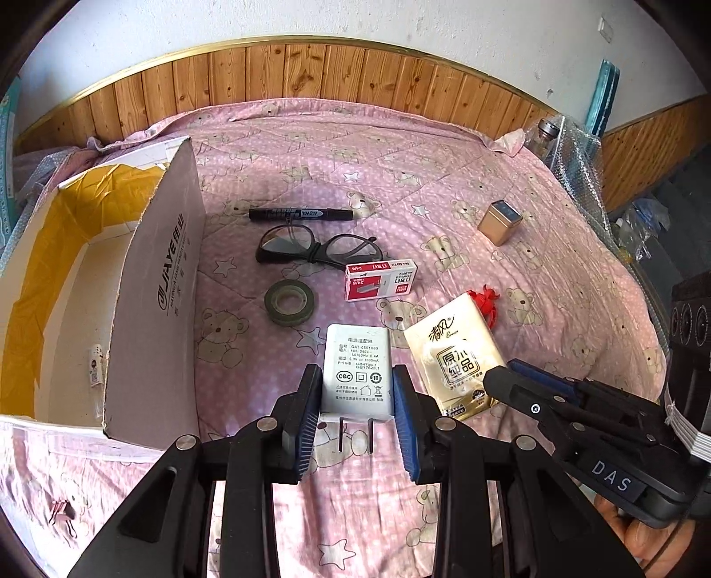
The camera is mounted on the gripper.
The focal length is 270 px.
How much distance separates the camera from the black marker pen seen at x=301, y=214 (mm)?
327 millimetres

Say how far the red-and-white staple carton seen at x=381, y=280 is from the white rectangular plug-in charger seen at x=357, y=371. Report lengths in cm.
15.8 centimetres

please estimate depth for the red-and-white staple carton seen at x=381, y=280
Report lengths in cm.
25.9 centimetres

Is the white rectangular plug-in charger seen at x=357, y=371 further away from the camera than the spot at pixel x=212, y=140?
No

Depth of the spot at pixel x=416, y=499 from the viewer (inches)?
6.6 inches

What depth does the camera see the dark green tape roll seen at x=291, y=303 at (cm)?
25.4 centimetres

